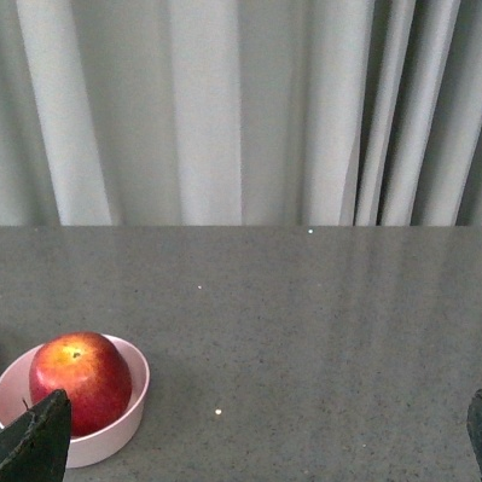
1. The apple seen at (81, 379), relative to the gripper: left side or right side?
Left
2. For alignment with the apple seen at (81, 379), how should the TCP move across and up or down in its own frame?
115 millimeters to the left, 155 millimeters down
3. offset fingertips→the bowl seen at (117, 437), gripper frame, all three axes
93 millimeters to the left, 204 millimeters down, 183 millimeters forward
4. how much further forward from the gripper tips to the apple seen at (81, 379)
192 millimeters
